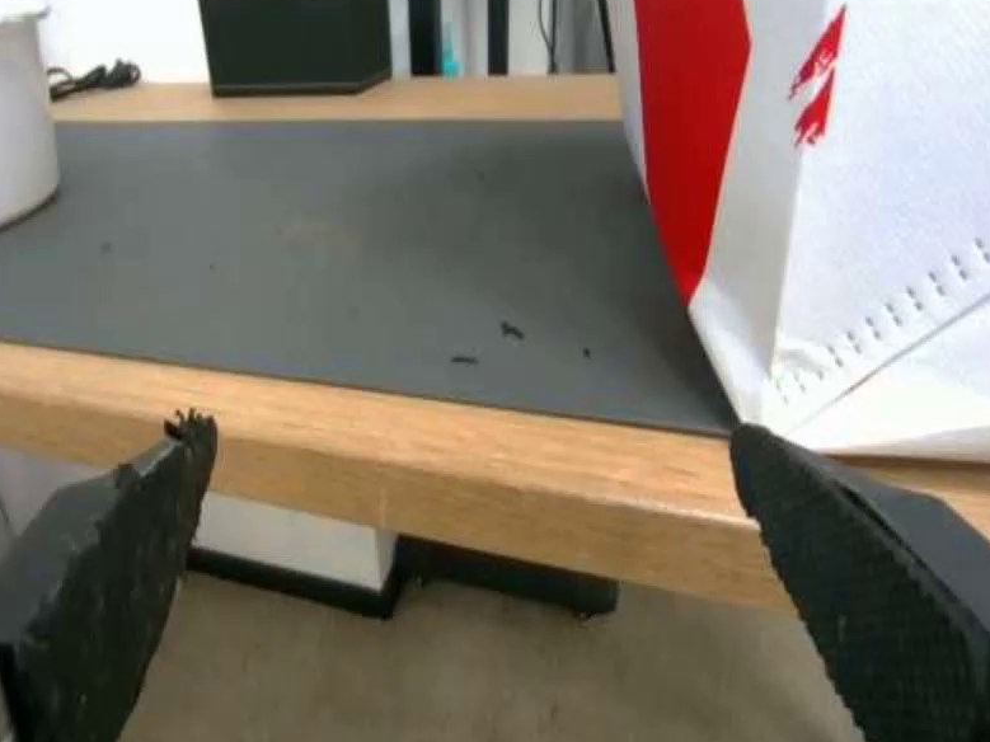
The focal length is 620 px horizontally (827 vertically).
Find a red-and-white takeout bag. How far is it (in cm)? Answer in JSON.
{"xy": [831, 131], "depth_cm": 16.1}
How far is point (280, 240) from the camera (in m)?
0.379
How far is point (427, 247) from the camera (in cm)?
35.0
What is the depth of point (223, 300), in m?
0.318
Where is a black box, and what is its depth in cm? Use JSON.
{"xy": [281, 36], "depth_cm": 73.2}
